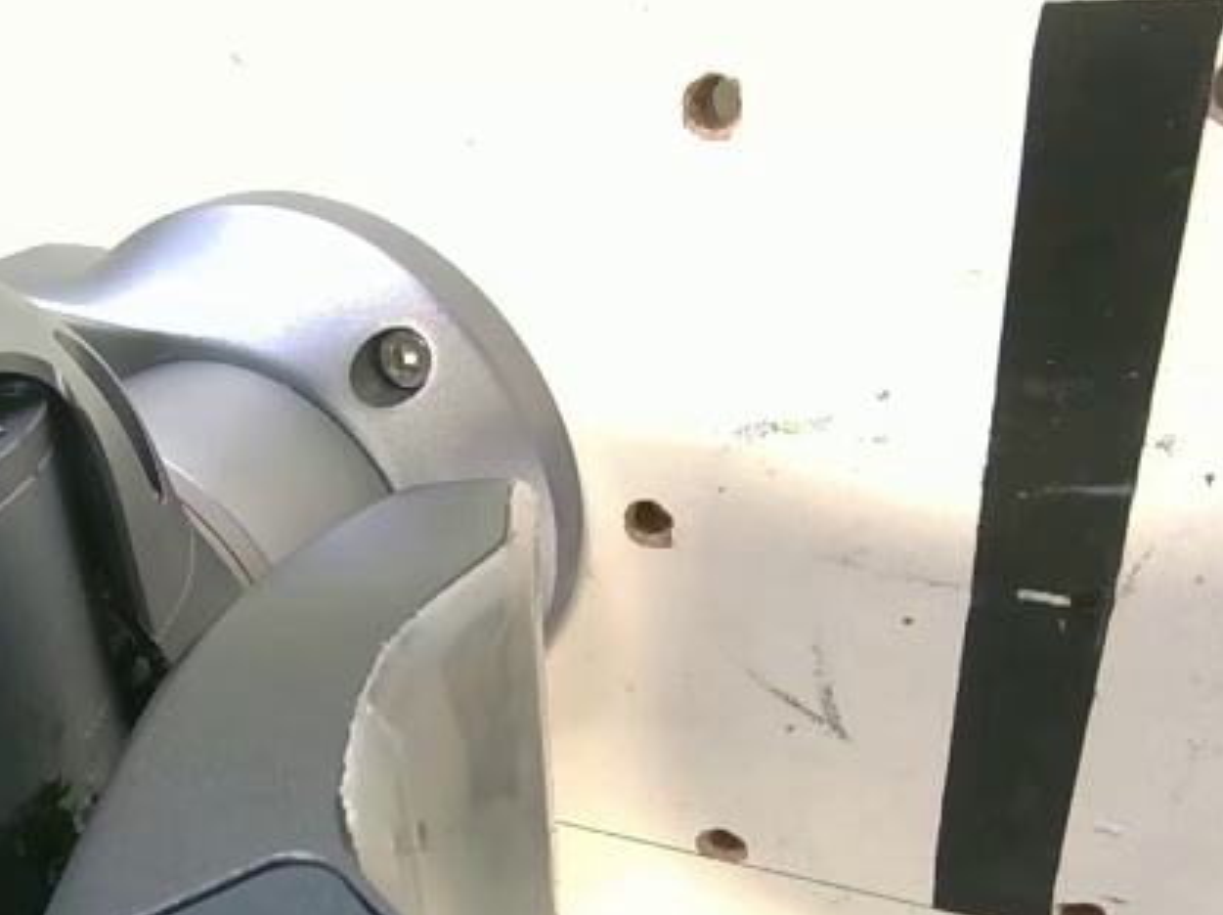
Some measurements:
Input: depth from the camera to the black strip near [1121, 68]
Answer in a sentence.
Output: Looking through the camera, the black strip near [1121, 68] is about 0.137 meters away.
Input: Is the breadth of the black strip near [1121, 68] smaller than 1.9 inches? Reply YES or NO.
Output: YES
